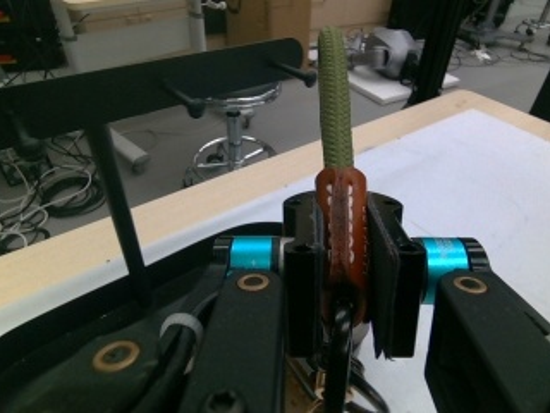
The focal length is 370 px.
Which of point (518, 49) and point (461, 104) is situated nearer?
point (461, 104)

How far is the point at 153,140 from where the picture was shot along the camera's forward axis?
1.776 meters

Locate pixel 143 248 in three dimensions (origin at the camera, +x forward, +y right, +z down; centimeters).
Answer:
(36.9, -12.6, 4.1)

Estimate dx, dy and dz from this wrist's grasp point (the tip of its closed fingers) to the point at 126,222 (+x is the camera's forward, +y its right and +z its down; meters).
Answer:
(0.131, -0.112, 0.003)

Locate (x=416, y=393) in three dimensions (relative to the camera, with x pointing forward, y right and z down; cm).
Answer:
(25.5, 10.0, 13.2)

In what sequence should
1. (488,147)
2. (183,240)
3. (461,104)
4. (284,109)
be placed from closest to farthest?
1. (183,240)
2. (488,147)
3. (461,104)
4. (284,109)

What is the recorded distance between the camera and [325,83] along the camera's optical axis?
0.347ft

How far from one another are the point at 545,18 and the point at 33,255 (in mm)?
4453

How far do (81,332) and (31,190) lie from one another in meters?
1.419

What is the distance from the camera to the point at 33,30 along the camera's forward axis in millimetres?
2164

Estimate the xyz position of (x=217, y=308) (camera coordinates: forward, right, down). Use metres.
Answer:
(0.063, -0.009, 0.017)

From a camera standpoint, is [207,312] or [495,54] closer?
[207,312]

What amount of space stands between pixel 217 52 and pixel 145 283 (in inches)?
7.07

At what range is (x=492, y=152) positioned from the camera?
503mm

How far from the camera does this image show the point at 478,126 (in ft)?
1.841

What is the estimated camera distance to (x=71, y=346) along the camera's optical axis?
27.9 cm

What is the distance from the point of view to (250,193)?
0.449 m

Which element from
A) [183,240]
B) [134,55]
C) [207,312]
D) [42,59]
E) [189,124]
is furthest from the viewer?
[42,59]

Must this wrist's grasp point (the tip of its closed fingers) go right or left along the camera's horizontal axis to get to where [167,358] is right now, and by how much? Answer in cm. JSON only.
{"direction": "left", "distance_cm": 3.5}

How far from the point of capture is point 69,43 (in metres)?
1.479

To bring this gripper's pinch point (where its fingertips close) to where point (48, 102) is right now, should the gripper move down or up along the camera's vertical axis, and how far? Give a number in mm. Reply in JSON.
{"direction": "up", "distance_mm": 53}

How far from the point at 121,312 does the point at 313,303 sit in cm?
26.6

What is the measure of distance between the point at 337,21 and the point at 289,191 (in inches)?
111.80

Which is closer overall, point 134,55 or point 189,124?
point 134,55

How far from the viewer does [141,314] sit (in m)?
0.302

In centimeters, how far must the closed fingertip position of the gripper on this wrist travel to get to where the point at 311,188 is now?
32.3

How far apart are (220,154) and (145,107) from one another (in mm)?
1348
